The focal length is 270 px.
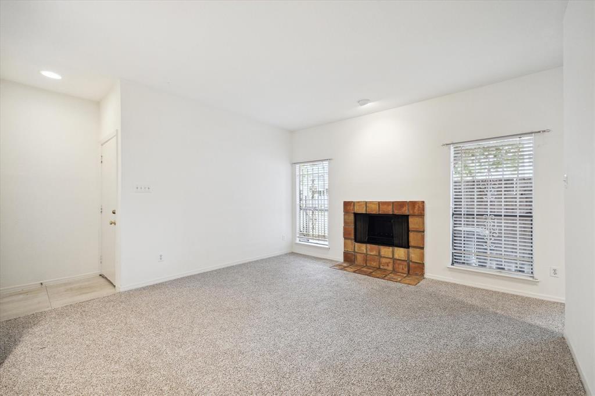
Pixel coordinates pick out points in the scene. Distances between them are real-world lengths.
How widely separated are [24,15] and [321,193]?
175 inches

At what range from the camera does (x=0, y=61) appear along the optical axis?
2.98m

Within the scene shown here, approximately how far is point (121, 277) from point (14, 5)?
2843mm

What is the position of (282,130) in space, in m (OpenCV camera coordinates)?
(-0.33, -1.43, 5.70)

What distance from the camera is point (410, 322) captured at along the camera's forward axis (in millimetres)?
2541

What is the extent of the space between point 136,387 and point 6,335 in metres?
1.66

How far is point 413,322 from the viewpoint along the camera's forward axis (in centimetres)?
254

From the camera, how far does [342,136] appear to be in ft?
16.6

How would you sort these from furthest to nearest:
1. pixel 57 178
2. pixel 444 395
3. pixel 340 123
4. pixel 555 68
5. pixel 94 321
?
pixel 340 123
pixel 57 178
pixel 555 68
pixel 94 321
pixel 444 395

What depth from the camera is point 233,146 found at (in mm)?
4766

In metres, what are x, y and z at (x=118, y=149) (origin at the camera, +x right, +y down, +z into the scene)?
(-2.33, -0.63, 3.50)

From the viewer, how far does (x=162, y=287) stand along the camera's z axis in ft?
11.7

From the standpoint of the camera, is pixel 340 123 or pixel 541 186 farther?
pixel 340 123

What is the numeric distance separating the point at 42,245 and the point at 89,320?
193 centimetres

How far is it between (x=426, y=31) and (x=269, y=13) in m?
1.41

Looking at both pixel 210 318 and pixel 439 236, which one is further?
pixel 439 236

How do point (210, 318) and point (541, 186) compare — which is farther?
point (541, 186)

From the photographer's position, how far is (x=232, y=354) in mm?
2023

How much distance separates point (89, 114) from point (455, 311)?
563cm

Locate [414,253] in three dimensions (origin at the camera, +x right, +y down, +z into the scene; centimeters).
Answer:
(180, 86, 413)

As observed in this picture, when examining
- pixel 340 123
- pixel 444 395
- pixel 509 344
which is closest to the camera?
pixel 444 395

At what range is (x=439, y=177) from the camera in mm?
3906

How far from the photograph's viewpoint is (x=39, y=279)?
3703 millimetres
